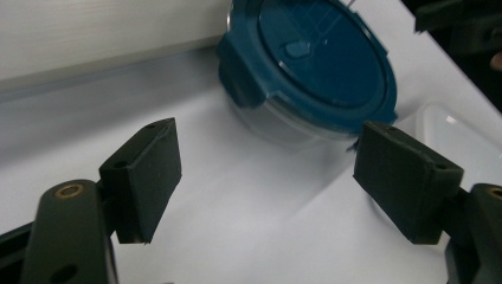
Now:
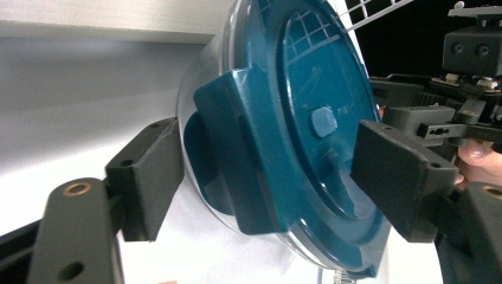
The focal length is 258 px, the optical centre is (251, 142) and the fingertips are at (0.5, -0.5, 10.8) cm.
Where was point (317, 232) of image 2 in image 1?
[301, 105]
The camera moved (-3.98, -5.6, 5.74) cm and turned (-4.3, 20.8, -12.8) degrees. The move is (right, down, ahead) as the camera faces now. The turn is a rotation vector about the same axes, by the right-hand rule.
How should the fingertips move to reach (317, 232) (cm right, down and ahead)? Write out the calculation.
Same point in image 1: (301, 105)
Lens distortion: small
Corrected for the turn = (301, 105) rotated by (4.3, -20.8, 12.8) degrees = (216, 87)
Shift in y = 87 − 232 = -145 px
Pixels from centre = 87 − 142 = -55 px
Depth = (focal length × move down − pixels from centre × move ahead) / shift = (258 × (-5.6) − (-55) × 5.74) / (-145) = (-1444.8 − (-315.7)) / (-145) = -1129.1 / (-145) = 7.8 cm
Right of the camera = (x − centre x) × depth / focal length = (317 − 251) × 7.8 / 258 = 2.0 cm
Down from the camera = (y − centre y) × depth / focal length = (232 − 142) × 7.8 / 258 = 2.7 cm
From the fingertips = (right, down, depth) − fingertips = (2.0, 2.7, 7.8) − (0.5, -0.5, 10.8) = (1.5, 3.2, -3.0) cm
Would the fingertips close on that exact spot? no
